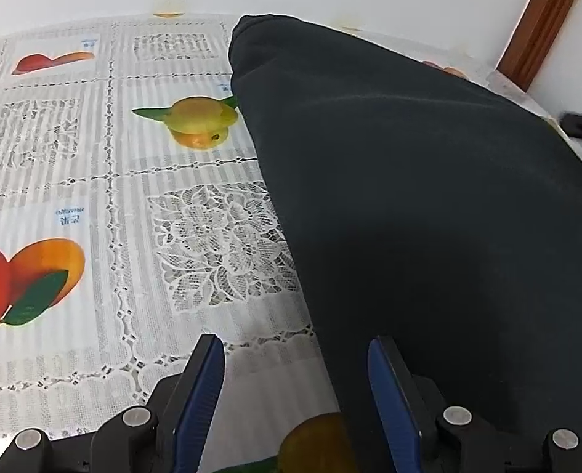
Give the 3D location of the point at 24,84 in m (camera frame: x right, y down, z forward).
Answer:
(-0.233, -0.134, 0.252)

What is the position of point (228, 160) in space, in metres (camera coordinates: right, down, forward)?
(-0.040, -0.049, 0.241)

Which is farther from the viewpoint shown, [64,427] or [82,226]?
[82,226]

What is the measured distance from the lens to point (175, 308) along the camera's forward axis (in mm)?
167

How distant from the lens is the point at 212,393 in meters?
0.098

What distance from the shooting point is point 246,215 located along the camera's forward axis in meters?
0.213

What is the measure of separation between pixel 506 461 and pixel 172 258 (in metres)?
0.166

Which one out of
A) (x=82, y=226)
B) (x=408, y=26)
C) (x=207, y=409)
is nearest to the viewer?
(x=207, y=409)

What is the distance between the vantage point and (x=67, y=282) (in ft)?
0.529

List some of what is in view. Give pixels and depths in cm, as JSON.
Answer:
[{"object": "desk", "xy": [68, 165], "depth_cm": 20.8}]

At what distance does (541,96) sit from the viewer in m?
0.592

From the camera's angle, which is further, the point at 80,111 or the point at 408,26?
the point at 408,26

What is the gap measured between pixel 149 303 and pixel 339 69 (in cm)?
19.2

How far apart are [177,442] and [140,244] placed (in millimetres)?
133

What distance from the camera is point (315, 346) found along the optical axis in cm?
17.1

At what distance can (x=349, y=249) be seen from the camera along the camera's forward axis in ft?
0.492

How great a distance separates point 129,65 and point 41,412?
11.40 inches

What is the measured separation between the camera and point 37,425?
116 millimetres
